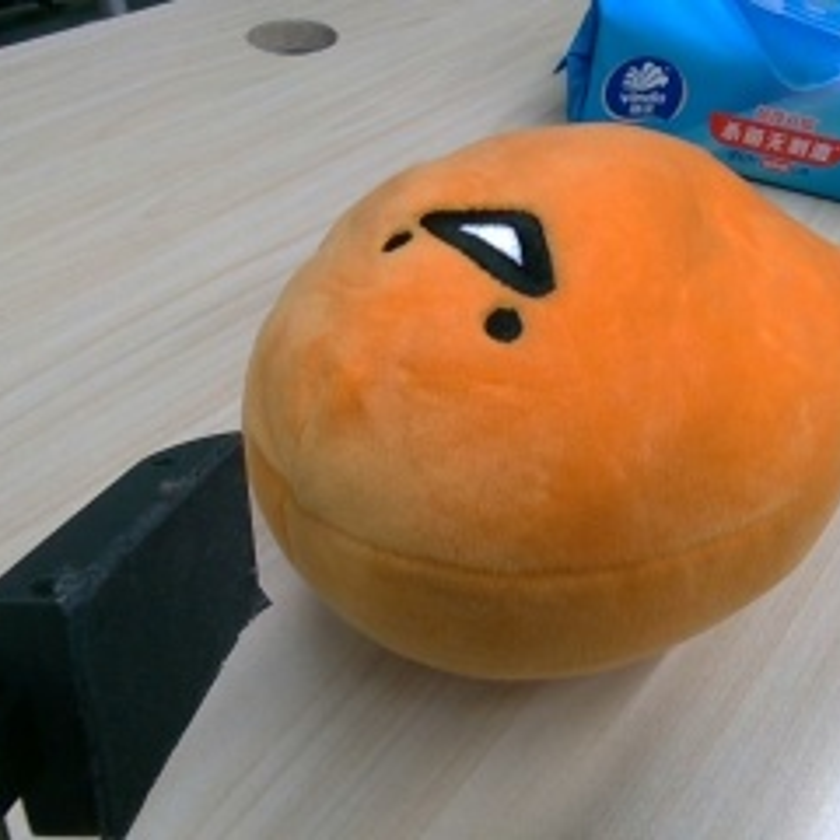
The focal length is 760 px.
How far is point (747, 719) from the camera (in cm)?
18.2
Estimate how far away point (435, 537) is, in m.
0.117
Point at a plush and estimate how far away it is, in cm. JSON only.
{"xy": [565, 404], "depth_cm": 11.6}
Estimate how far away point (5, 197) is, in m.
0.302
